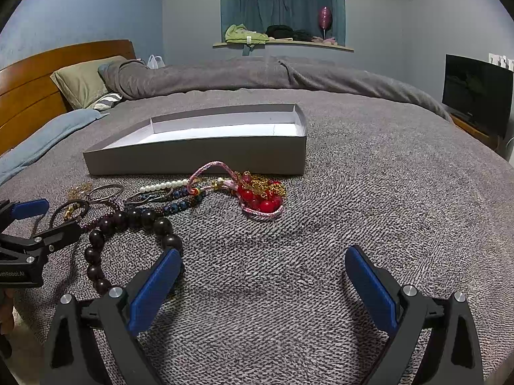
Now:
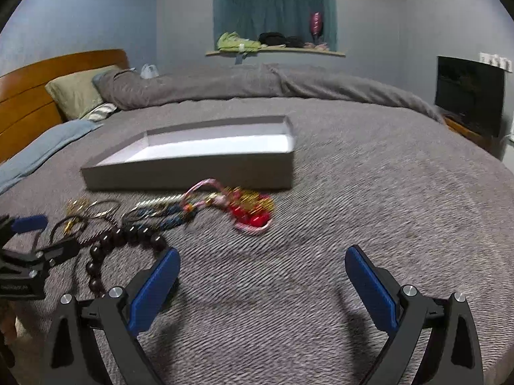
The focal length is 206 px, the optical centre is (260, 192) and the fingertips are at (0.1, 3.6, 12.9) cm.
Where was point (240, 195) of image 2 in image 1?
[250, 180]
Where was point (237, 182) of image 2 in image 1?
[247, 167]
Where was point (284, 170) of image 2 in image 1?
[296, 155]
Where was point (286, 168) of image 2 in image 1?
[298, 153]
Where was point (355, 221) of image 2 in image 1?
[368, 209]
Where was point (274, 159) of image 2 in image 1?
[285, 144]
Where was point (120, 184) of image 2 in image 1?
[124, 169]
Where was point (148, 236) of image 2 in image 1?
[151, 220]
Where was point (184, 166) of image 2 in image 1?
[191, 149]
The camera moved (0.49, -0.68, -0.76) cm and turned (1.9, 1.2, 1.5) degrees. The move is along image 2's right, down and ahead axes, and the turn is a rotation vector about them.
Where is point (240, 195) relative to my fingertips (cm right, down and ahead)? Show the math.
In image 1: (250, 180)
Lens distortion: small
Corrected for the turn = (250, 180) rotated by (-1.9, -1.2, -1.5) degrees = (245, 187)
Parallax in y = 187 − 195 = -8 px, too small to triangulate
Estimated depth ≈ 16.5 cm
Right of the camera = (x − centre x) × depth ÷ focal length = (240 − 260) × 16.5 ÷ 206 = -1.6 cm
Down from the camera = (y − centre y) × depth ÷ focal length = (195 − 192) × 16.5 ÷ 206 = 0.2 cm
Offset = (right, down, depth) − fingertips = (-1.6, 0.2, 16.5) − (0.1, 3.6, 12.9) = (-1.7, -3.4, 3.6) cm
If I closed now, would that point be between the fingertips? no
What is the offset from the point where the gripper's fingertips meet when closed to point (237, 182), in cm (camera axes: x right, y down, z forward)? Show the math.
In image 1: (247, 167)
Lens distortion: small
Corrected for the turn = (247, 167) rotated by (-1.9, -1.2, -1.5) degrees = (242, 174)
Parallax in y = 174 − 182 = -8 px, too small to triangulate
Estimated depth ≈ 19.2 cm
Right of the camera = (x − centre x) × depth ÷ focal length = (237 − 260) × 19.2 ÷ 206 = -2.1 cm
Down from the camera = (y − centre y) × depth ÷ focal length = (182 − 192) × 19.2 ÷ 206 = -0.9 cm
Offset = (right, down, depth) − fingertips = (-2.1, -0.9, 19.2) − (0.1, 3.6, 12.9) = (-2.2, -4.5, 6.3) cm
If I closed now, would that point be between the fingertips? no
